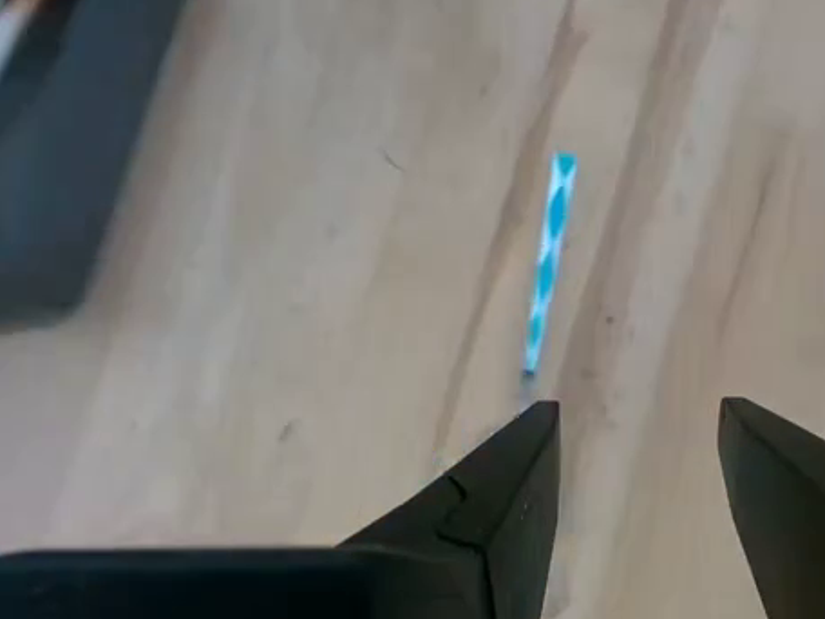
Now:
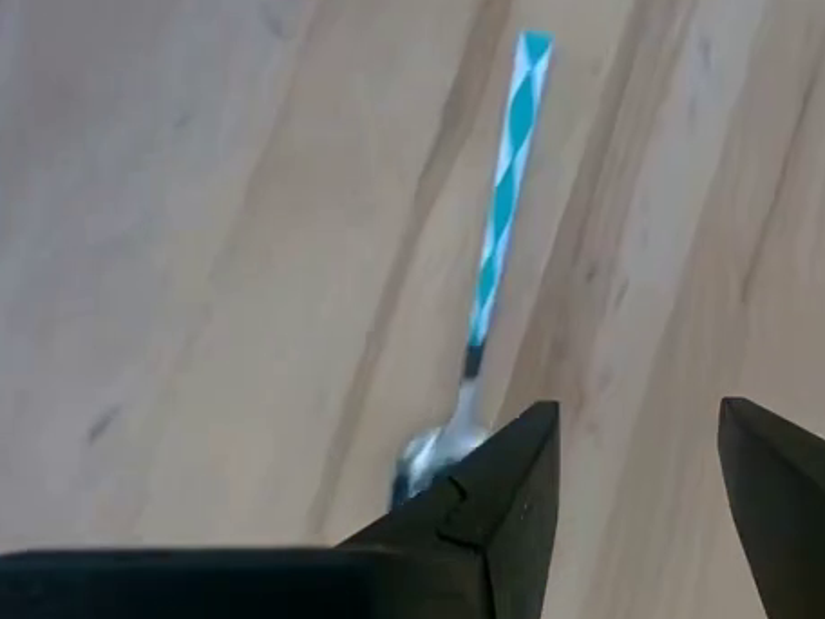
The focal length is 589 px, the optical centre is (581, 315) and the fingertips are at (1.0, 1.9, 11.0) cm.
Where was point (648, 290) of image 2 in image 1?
[651, 330]
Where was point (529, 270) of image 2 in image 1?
[565, 319]
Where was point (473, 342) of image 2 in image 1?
[526, 372]
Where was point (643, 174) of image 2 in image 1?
[644, 249]
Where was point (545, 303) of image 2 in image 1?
[576, 342]
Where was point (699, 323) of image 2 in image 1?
[689, 353]
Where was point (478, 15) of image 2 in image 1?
[525, 141]
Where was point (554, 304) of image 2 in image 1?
[583, 343]
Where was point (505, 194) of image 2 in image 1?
[547, 269]
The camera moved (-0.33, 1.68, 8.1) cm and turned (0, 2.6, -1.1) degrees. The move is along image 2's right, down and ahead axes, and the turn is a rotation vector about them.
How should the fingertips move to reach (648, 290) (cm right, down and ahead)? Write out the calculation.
Match in image 1: (651, 330)
Lens distortion: small
With the camera's turn undone = (651, 330) rotated by (0, -2.6, 1.1) degrees = (624, 331)
Shift in y = 331 − 290 = 41 px
Pixels from centre = 331 − 315 = 16 px
Depth = (focal length × move down − pixels from centre × move ahead) ÷ shift = (589 × 1.68 − 16 × 8.1) ÷ 41 = (989.52 − 129.6) ÷ 41 = 859.92 ÷ 41 = 21.0 cm
Right of the camera = (x − centre x) × depth ÷ focal length = (648 − 581) × 21.0 ÷ 589 = 2.4 cm
Down from the camera = (y − centre y) × depth ÷ focal length = (290 − 315) × 21.0 ÷ 589 = -0.9 cm
Offset = (right, down, depth) − fingertips = (2.4, -0.9, 21.0) − (1.0, 1.9, 11.0) = (1.4, -2.8, 10.0) cm
Would closing now pinch that exact spot? no
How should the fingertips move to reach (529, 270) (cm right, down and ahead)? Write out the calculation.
Match in image 1: (565, 319)
Lens distortion: small
With the camera's turn undone = (565, 319) rotated by (0, -2.6, 1.1) degrees = (538, 318)
Shift in y = 318 − 270 = 48 px
Pixels from centre = 318 − 315 = 3 px
Depth = (focal length × move down − pixels from centre × move ahead) ÷ shift = (589 × 1.68 − 3 × 8.1) ÷ 48 = (989.52 − 24.3) ÷ 48 = 965.22 ÷ 48 = 20.1 cm
Right of the camera = (x − centre x) × depth ÷ focal length = (529 − 581) × 20.1 ÷ 589 = -1.8 cm
Down from the camera = (y − centre y) × depth ÷ focal length = (270 − 315) × 20.1 ÷ 589 = -1.5 cm
Offset = (right, down, depth) − fingertips = (-1.8, -1.5, 20.1) − (1.0, 1.9, 11.0) = (-2.8, -3.4, 9.1) cm
Would closing now pinch that exact spot? no
